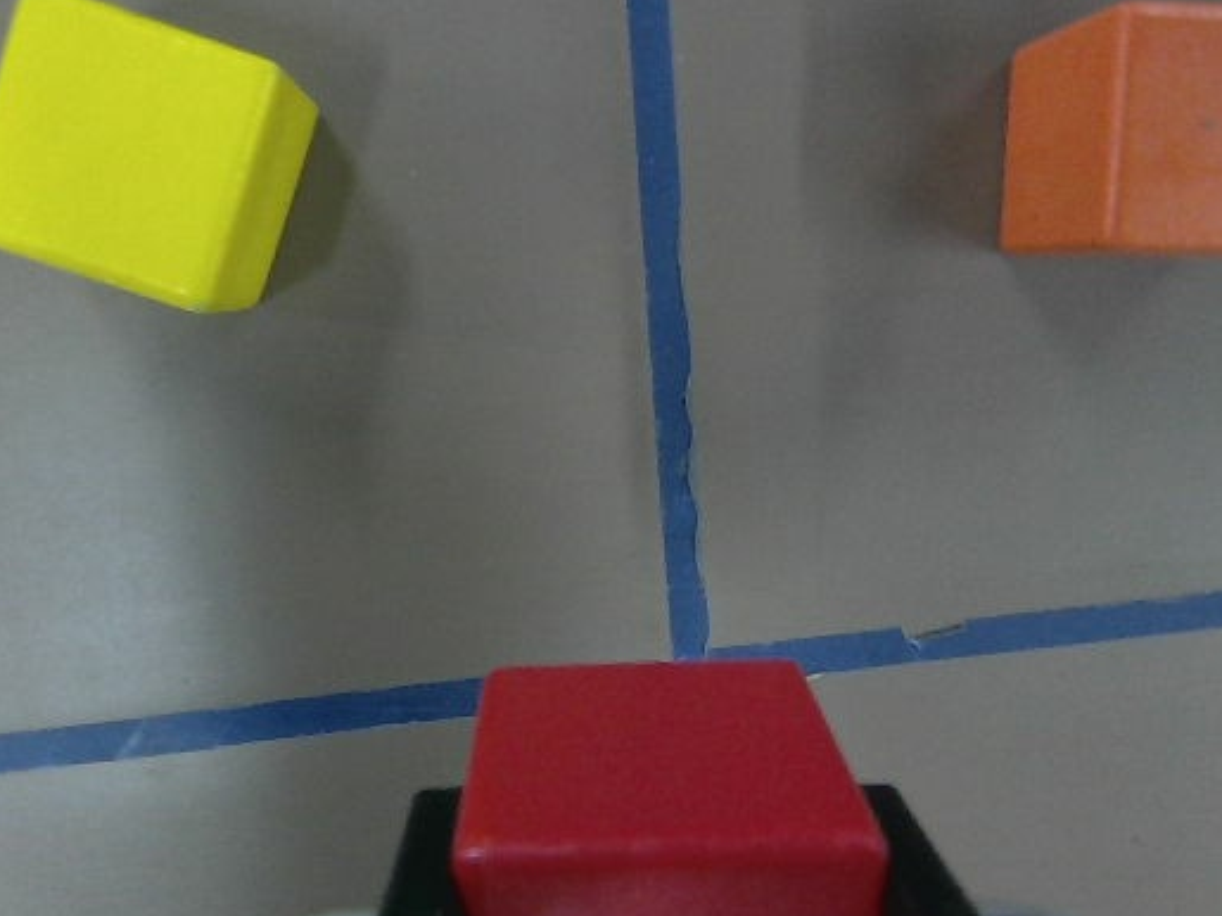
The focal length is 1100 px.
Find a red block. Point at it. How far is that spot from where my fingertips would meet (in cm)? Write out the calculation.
Where the fingertips would meet: pixel (651, 847), depth ≈ 16.0 cm
Red block: pixel (672, 850), depth ≈ 12.7 cm
Ahead = object depth − fingertip depth = 12.7 − 16.0 = -3.3 cm
Right of the fingertips ≈ 0.0 cm
Down from the fingertips ≈ -1.2 cm
Distance = √(ahead² + right² + down²) = √((-3.3)² + 0.0² + (-1.2)²) = 3.5 cm
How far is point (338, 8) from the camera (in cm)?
25.1
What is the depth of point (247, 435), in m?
0.263
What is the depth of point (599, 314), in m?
0.264
